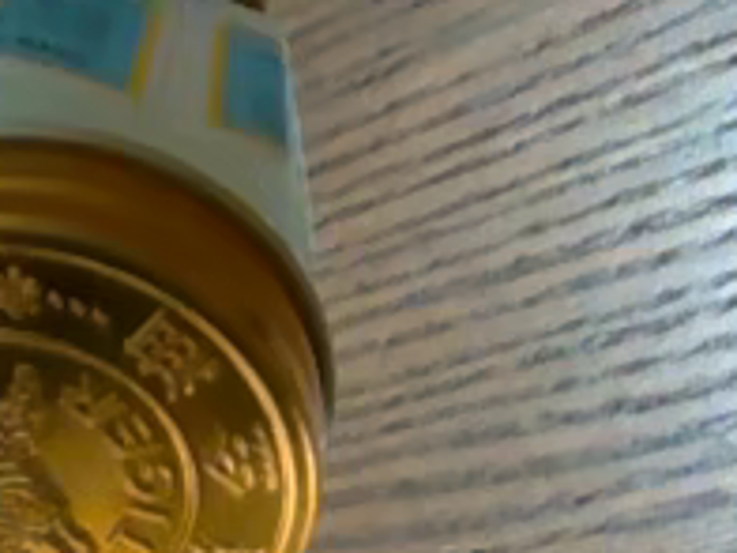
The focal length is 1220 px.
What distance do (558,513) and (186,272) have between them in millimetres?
81

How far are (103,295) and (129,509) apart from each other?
0.056 ft

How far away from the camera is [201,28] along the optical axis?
0.347ft

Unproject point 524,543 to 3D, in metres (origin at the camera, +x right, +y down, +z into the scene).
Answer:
(0.017, 0.031, 0.153)

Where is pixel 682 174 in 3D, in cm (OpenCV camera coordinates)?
(3.0, -1.0, 12.8)

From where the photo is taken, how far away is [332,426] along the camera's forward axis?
141mm

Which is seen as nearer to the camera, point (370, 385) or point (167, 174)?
point (167, 174)

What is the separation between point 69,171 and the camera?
0.081 metres

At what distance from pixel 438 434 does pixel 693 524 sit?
0.032 metres

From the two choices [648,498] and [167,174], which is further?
[648,498]

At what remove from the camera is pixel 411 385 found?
139mm

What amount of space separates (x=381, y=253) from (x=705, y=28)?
0.037 meters

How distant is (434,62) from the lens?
0.119m

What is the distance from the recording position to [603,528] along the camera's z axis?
0.498ft

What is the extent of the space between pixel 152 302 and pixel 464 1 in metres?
0.050

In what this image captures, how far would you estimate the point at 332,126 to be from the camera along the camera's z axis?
12.2cm

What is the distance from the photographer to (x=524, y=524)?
0.494 feet

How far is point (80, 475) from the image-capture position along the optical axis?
85mm

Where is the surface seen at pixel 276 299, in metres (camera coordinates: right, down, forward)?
(-0.007, 0.002, 0.087)

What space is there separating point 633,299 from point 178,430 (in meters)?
0.065
